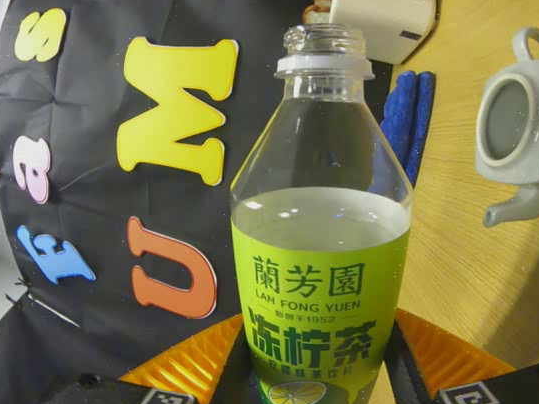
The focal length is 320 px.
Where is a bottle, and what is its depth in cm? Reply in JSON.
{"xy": [319, 191], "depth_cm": 9.0}
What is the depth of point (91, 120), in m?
0.637
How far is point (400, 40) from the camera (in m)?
0.416
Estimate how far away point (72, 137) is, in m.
0.653
